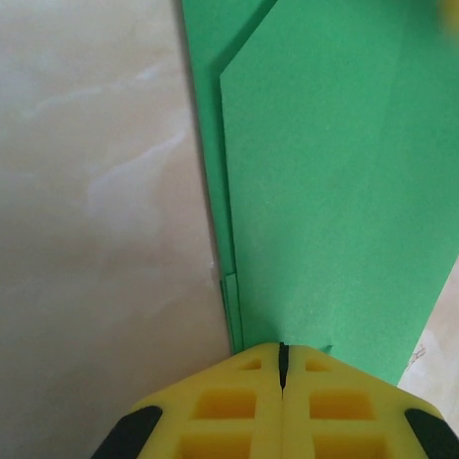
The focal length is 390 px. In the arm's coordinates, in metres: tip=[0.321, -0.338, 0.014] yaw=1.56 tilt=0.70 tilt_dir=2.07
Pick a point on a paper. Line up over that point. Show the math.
Paper: pixel (352, 142)
Spot straight below the gripper: (276, 362)
Gap right in the picture ≈ 0.019 m
Gap up in the picture ≈ 0.054 m
Picture right, in the arm's axes = (cos(yaw), sin(yaw)) = (cos(1.56), sin(1.56)) = (0.011, 1.000)
Picture up, in the arm's axes = (-sin(yaw), cos(yaw)) = (-1.000, 0.011)
Move = gap right · picture right + gap up · picture up = 0.019 · (0.011, 1.000) + 0.054 · (-1.000, 0.011) = (-0.054, 0.020) m
Target = tip + move = (0.321, -0.338) + (-0.054, 0.020) = (0.267, -0.318) m
Length of the move = √((-0.054)² + 0.020²) = 0.058 m
Already lined up (within 0.02 m)? 0.058 ≥ 0.02, so no
